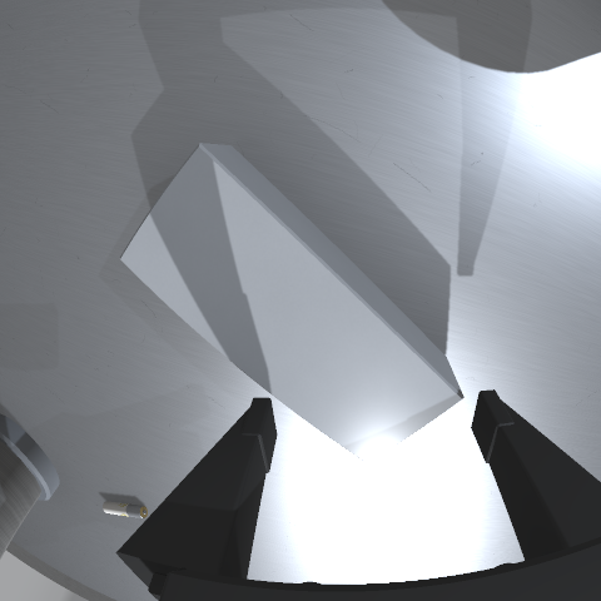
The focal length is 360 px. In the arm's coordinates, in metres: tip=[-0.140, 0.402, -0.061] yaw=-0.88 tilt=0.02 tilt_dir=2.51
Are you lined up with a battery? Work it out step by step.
Battery: pixel (125, 510)
Where the gripper would land: (375, 407)
Offset right in the picture ≈ -0.185 m
Offset up in the picture ≈ -0.139 m
Picture right, in the arm's axes = (cos(yaw), sin(yaw)) = (cos(-0.88), sin(-0.88)) = (0.637, -0.771)
Picture up, in the arm's axes = (-sin(yaw), cos(yaw)) = (0.771, 0.637)
Move = offset right * picture right + offset up * picture up = -0.185 * (0.637, -0.771) + (-0.139) * (0.771, 0.637) = (-0.225, 0.054) m
Target = tip + move = (-0.140, 0.402) + (-0.225, 0.054) = (-0.365, 0.456) m
Length of the move = sqrt((-0.225)^2 + 0.054^2) = 0.231 m
Lined up (within 0.02 m)? 0.231 >= 0.02, so no
